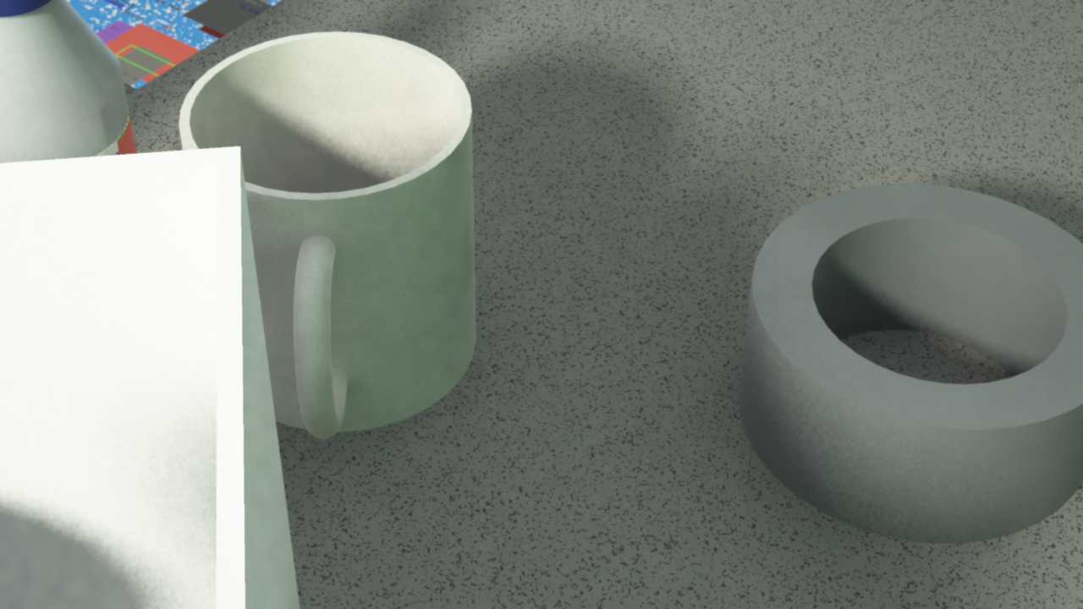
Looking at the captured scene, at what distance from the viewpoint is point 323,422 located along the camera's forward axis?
0.485m

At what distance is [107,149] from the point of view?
0.503 meters

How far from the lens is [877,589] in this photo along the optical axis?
0.493 m

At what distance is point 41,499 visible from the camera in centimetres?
41.4

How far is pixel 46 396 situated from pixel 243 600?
0.465 feet

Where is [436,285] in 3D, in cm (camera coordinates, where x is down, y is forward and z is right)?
(-0.6, 51.7, -3.2)

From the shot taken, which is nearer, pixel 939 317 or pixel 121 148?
pixel 121 148

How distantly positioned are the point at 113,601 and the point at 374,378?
0.115 metres

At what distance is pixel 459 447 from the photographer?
1.750 feet

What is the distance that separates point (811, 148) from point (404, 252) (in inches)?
8.47

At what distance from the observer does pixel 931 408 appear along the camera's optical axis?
48.0cm

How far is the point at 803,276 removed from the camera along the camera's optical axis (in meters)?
0.523

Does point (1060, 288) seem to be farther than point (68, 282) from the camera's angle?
Yes

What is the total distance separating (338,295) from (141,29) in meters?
1.529

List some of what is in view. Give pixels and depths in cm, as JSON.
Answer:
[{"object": "mug", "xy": [354, 238], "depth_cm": 48.8}]

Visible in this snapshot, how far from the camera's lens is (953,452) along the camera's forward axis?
480 millimetres

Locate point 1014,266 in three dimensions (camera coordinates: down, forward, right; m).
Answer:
(-0.012, 0.539, 0.149)

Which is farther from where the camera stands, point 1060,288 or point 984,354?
point 984,354
